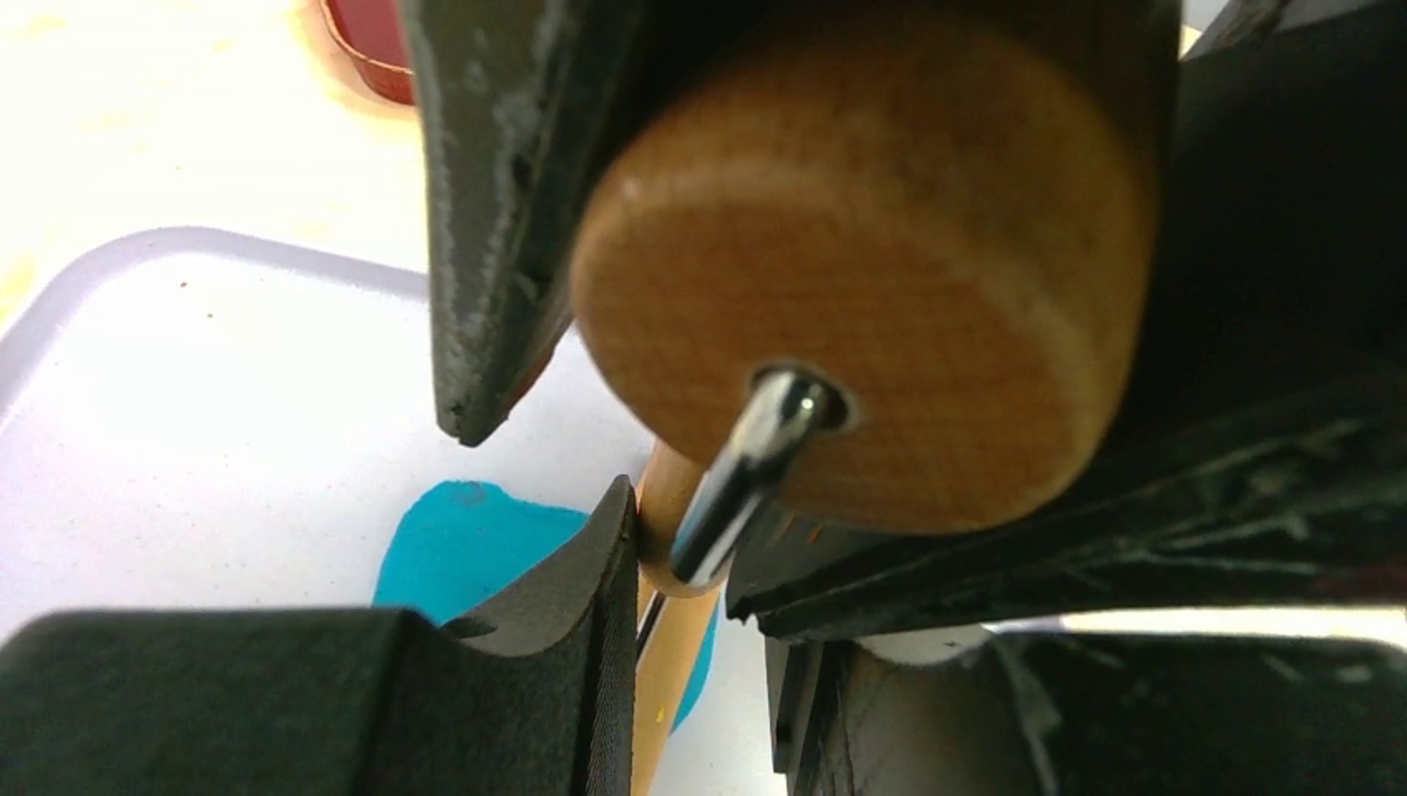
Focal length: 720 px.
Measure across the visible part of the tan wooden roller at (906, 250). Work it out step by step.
Actual size ≈ 3.3 cm
Endpoints: (588, 212), (1145, 280)
Size in pixels = √((1145 − 588)² + (280 − 212)²) = 561 px
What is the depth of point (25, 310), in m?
0.198
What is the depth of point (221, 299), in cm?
22.0
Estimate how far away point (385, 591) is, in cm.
18.6
